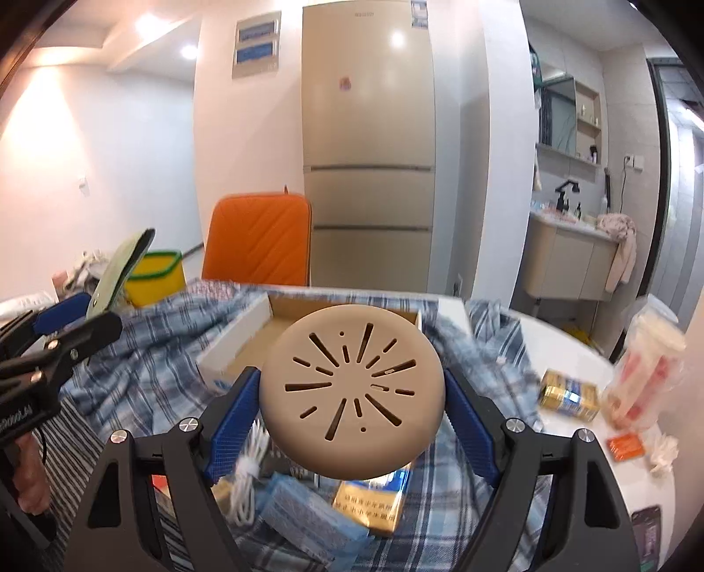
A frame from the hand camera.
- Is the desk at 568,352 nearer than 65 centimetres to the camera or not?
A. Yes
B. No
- A. Yes
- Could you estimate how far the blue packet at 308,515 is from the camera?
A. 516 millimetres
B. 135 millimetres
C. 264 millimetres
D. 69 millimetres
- B. 135 millimetres
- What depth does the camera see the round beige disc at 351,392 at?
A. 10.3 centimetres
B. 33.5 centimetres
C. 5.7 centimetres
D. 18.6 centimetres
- A. 10.3 centimetres
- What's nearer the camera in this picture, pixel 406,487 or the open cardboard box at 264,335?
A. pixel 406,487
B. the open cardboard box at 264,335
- A. pixel 406,487
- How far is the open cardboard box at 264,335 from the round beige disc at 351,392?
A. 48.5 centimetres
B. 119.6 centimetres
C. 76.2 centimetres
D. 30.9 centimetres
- D. 30.9 centimetres
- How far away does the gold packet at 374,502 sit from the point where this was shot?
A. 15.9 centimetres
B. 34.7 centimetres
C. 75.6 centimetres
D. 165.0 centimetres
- A. 15.9 centimetres
